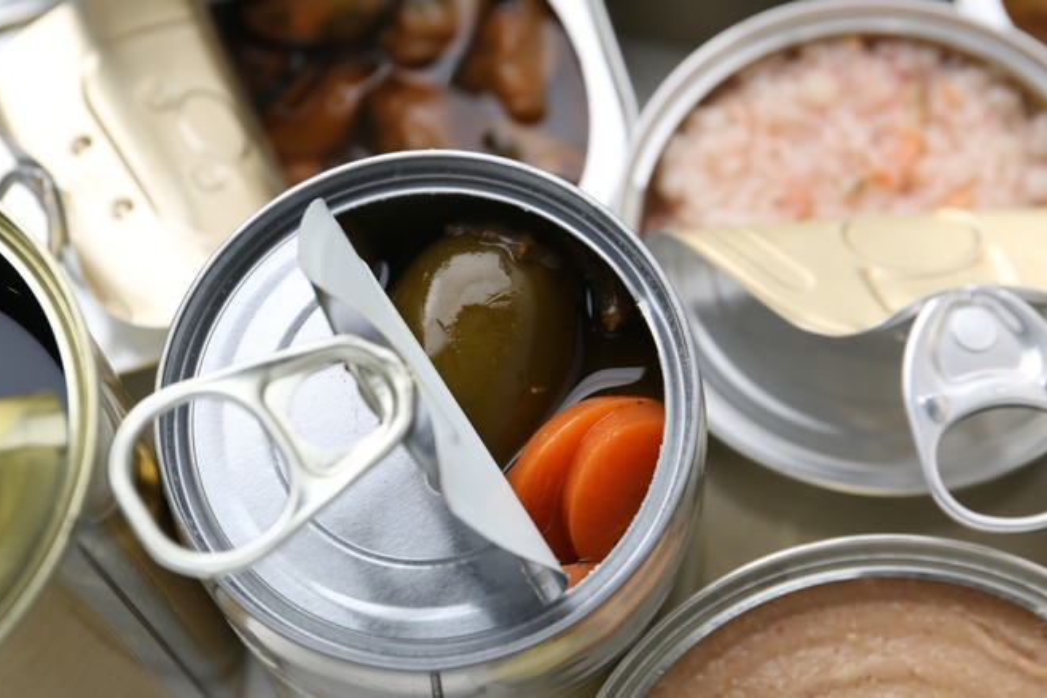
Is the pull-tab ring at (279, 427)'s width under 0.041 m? Yes
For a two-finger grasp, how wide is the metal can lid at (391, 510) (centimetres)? Around 7.5 cm
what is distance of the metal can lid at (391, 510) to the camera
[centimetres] Around 26.7 cm
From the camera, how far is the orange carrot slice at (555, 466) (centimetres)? Around 27.9 cm
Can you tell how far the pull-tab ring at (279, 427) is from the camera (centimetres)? Around 22.9 cm
